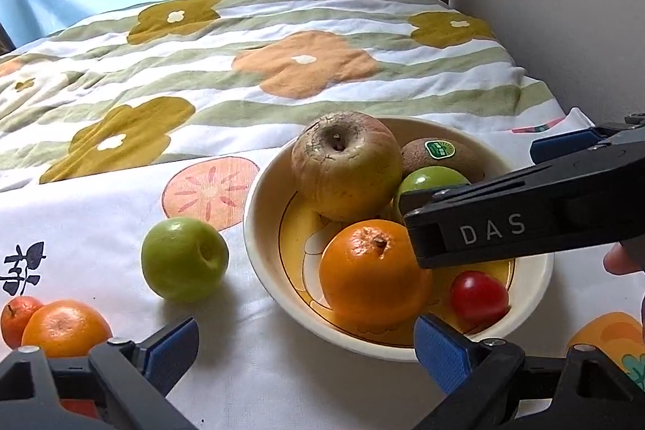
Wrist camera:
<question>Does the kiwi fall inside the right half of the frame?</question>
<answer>yes</answer>
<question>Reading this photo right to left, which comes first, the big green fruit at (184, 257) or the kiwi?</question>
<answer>the kiwi</answer>
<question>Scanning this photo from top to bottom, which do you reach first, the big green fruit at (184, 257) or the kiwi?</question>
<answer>the kiwi</answer>
